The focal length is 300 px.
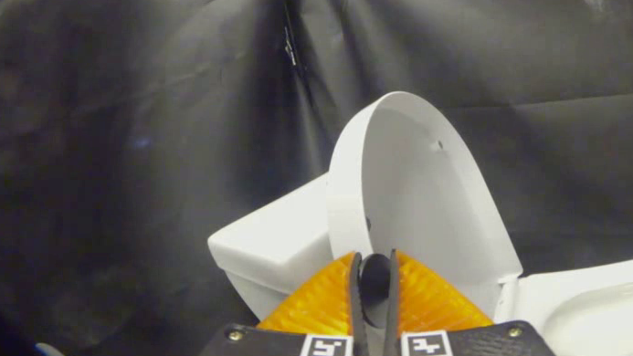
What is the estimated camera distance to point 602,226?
0.456 meters

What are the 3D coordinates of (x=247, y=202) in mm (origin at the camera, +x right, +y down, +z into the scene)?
(-142, 59, 606)

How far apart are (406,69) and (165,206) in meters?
0.635

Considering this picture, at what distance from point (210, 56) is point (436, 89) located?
51.4 centimetres

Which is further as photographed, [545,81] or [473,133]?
[473,133]

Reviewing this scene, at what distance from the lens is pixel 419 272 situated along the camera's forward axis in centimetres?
11.9

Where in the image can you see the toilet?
(612, 316)

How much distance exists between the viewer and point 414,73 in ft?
2.083

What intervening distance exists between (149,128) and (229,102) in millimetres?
180

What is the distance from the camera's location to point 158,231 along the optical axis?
1.752 feet

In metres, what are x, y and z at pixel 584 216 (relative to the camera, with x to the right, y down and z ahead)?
(0.601, 0.133, 0.484)

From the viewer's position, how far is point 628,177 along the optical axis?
377mm

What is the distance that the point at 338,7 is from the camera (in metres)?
0.638

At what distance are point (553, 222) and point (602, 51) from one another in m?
0.468

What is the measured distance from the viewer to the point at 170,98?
0.538 m

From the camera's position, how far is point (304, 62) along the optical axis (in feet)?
2.250
